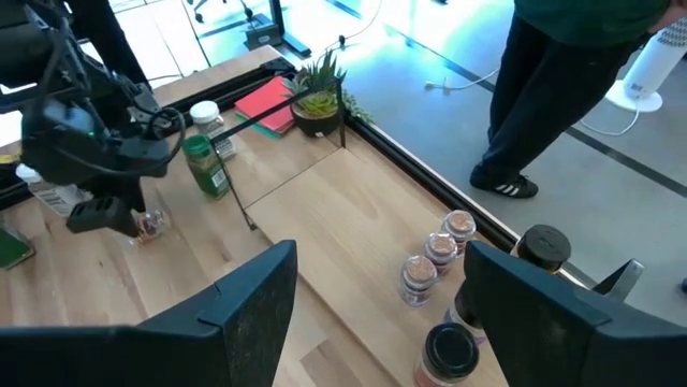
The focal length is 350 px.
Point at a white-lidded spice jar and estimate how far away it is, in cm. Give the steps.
Pixel: (458, 225)
Edge pixels: (453, 236), (475, 222)
Span in the image = sqrt((475 - 453)^2 + (236 - 222)^2) = 26 px
Physical span: about 3.1 cm
Depth = focal length * physical span / span in the image = 350 * 3.1 / 26 = 41.7 cm
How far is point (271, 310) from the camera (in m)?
0.081
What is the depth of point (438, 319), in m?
0.410
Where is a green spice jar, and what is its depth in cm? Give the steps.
Pixel: (201, 157)
Edge pixels: (191, 137), (220, 197)
Span in the image = sqrt((220 - 191)^2 + (197 - 137)^2) = 67 px
Physical span: about 11.0 cm
Depth = focal length * physical span / span in the image = 350 * 11.0 / 67 = 57.5 cm
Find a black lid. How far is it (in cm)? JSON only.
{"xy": [544, 248], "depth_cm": 33.4}
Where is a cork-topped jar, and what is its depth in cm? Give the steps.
Pixel: (440, 247)
Edge pixels: (431, 234), (451, 264)
Span in the image = sqrt((451 - 431)^2 + (264 - 234)^2) = 36 px
Physical span: about 4.2 cm
Depth = focal length * physical span / span in the image = 350 * 4.2 / 36 = 40.8 cm
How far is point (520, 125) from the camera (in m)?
1.229
